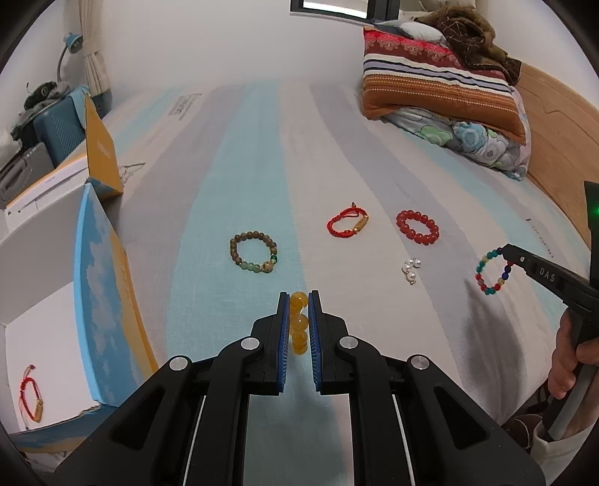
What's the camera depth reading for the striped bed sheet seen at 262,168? Roughly 41.4 centimetres.
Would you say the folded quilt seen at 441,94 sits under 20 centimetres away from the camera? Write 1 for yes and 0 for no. 0
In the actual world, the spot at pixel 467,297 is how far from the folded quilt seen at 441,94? Roughly 70.9 centimetres.
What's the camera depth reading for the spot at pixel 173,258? Roughly 25.5 centimetres.
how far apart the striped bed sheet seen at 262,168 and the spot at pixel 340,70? Roughly 92.4 centimetres.
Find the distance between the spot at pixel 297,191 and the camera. Roughly 36.6 centimetres.
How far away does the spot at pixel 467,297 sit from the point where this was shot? Roughly 24.7 centimetres.
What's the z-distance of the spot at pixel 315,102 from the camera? Roughly 77.1 centimetres.
